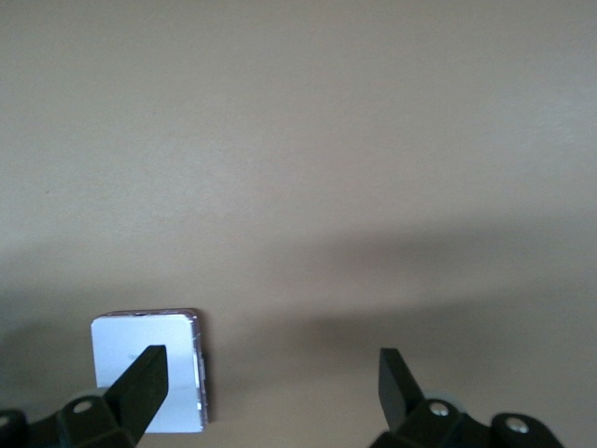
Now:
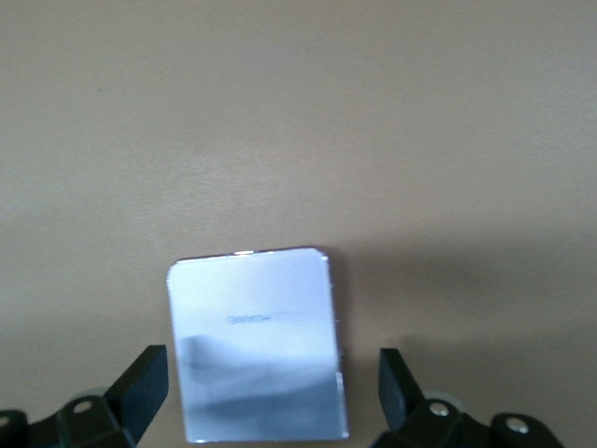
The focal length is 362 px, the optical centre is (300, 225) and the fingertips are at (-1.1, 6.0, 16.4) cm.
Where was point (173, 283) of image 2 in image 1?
[95, 332]
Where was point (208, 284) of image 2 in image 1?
[117, 333]
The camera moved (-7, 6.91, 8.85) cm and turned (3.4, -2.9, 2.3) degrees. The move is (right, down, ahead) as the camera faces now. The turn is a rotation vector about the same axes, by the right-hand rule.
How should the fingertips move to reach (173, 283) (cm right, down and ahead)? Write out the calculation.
In image 1: (95, 332)
Lens distortion: small
Corrected for the turn = (95, 332) rotated by (-3.4, 2.9, -2.3) degrees = (120, 360)
Parallax in y = 360 - 283 = 77 px
Pixels from centre = 360 - 225 = 135 px
Depth = (focal length * move down - pixels from centre * move ahead) / parallax = (362 * 6.91 - 135 * 8.85) / 77 = (2501.42 - 1194.75) / 77 = 1306.67 / 77 = 17.0 cm
Right of the camera = (x - centre x) * depth / focal length = (173 - 300) * 17.0 / 362 = -6.0 cm
Down from the camera = (y - centre y) * depth / focal length = (283 - 225) * 17.0 / 362 = 2.7 cm
From the fingertips = (right, down, depth) - fingertips = (-6.0, 2.7, 17.0) - (-1.1, 6.0, 16.4) = (-4.9, -3.3, 0.6) cm
Would the fingertips close on that exact spot? no
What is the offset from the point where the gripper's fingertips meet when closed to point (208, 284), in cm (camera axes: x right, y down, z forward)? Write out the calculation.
In image 1: (117, 333)
Lens distortion: small
Corrected for the turn = (117, 333) rotated by (-3.4, 2.9, -2.3) degrees = (141, 361)
Parallax in y = 361 - 284 = 77 px
Pixels from centre = 361 - 225 = 136 px
Depth = (focal length * move down - pixels from centre * move ahead) / parallax = (362 * 6.91 - 136 * 8.85) / 77 = (2501.42 - 1203.6) / 77 = 1297.82 / 77 = 16.9 cm
Right of the camera = (x - centre x) * depth / focal length = (208 - 300) * 16.9 / 362 = -4.3 cm
Down from the camera = (y - centre y) * depth / focal length = (284 - 225) * 16.9 / 362 = 2.8 cm
From the fingertips = (right, down, depth) - fingertips = (-4.3, 2.8, 16.9) - (-1.1, 6.0, 16.4) = (-3.2, -3.2, 0.5) cm
Would the fingertips close on that exact spot? no
